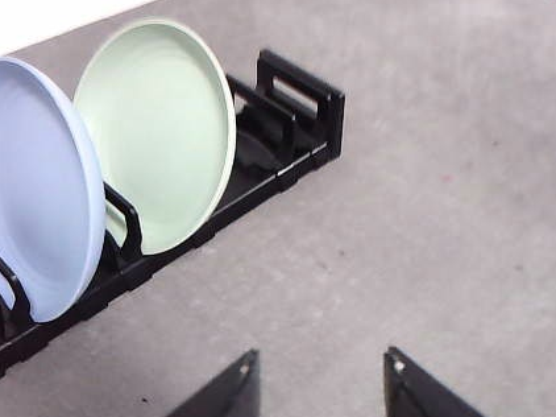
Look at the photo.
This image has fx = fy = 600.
Query: Is the rack at pixel (x=133, y=247) leftward or rightward of the gripper?
Result: I'd say left.
Query: tcp to the rack at pixel (x=133, y=247) along the approach axis, how far
I need it in centimeters.
Result: 36.4 cm more.
